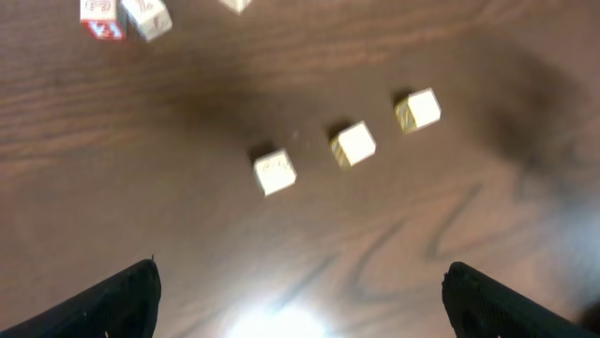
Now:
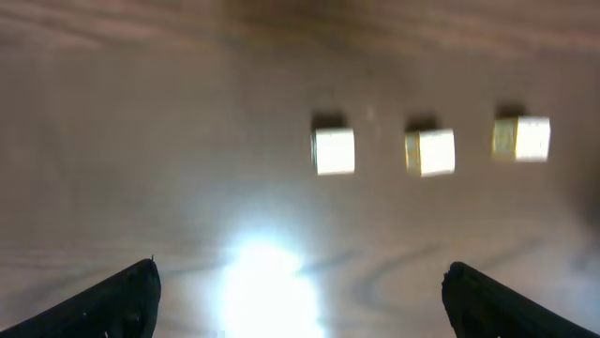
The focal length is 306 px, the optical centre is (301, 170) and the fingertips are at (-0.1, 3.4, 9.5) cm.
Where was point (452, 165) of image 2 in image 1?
[373, 148]
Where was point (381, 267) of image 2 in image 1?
[360, 259]
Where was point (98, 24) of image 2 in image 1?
[47, 145]
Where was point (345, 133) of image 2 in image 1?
[280, 154]
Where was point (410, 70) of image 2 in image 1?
[312, 93]
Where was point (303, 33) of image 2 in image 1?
[217, 96]
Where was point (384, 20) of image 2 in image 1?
[276, 66]
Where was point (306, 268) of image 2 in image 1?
[297, 288]
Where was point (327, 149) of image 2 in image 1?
[268, 172]
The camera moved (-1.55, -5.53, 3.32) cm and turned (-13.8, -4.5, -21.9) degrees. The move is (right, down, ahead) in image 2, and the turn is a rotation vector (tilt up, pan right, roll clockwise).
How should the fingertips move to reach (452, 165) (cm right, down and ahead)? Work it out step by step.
Match in image 1: (373, 148)
Lens distortion: small
Corrected for the turn = (373, 148) rotated by (13.8, 4.5, 21.9) degrees = (419, 107)
Shift in y = 107 - 165 = -58 px
Pixels from centre = 107 - 170 = -63 px
Depth = (focal length * move down - pixels from centre * move ahead) / shift = (306 * (-5.53) - (-63) * 3.32) / (-58) = (-1692.18 - (-209.16)) / (-58) = -1483.02 / (-58) = 25.6 cm
Right of the camera = (x - centre x) * depth / focal length = (452 - 301) * 25.6 / 306 = 12.6 cm
Down from the camera = (y - centre y) * depth / focal length = (165 - 170) * 25.6 / 306 = -0.4 cm
Offset = (right, down, depth) - fingertips = (12.6, -0.4, 25.6) - (-0.1, 3.4, 9.5) = (12.7, -3.8, 16.1) cm
Is that point where the fingertips would close? no
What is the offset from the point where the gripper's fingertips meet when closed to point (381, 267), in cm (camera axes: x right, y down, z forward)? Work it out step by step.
Match in image 1: (360, 259)
Lens distortion: small
Corrected for the turn = (360, 259) rotated by (13.8, 4.5, 21.9) degrees = (359, 205)
Shift in y = 205 - 267 = -62 px
Pixels from centre = 205 - 170 = 35 px
Depth = (focal length * move down - pixels from centre * move ahead) / shift = (306 * (-5.53) - 35 * 3.32) / (-62) = (-1692.18 - 116.2) / (-62) = -1808.38 / (-62) = 29.2 cm
Right of the camera = (x - centre x) * depth / focal length = (381 - 301) * 29.2 / 306 = 7.6 cm
Down from the camera = (y - centre y) * depth / focal length = (267 - 170) * 29.2 / 306 = 9.3 cm
Offset = (right, down, depth) - fingertips = (7.6, 9.3, 29.2) - (-0.1, 3.4, 9.5) = (7.7, 5.9, 19.7) cm
Is that point where the fingertips would close? no
